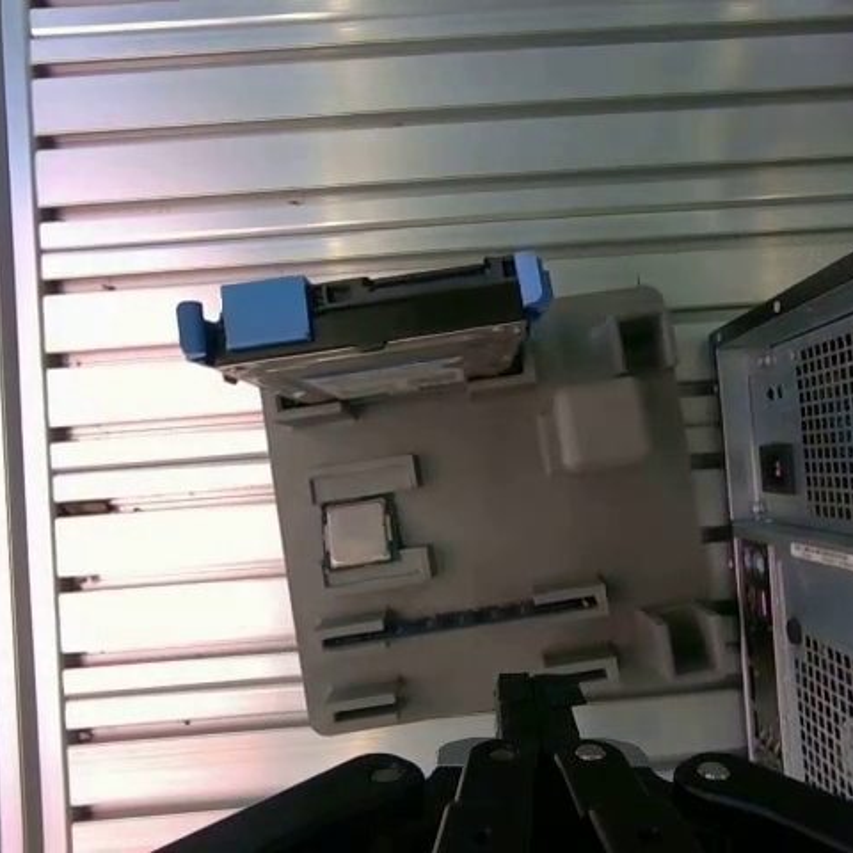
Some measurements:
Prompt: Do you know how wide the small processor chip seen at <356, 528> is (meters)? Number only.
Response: 0.035

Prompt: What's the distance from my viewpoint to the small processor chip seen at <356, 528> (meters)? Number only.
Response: 0.358

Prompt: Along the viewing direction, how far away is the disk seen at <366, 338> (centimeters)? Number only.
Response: 22.3

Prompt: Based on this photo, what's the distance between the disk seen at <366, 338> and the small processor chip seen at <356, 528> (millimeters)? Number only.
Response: 159

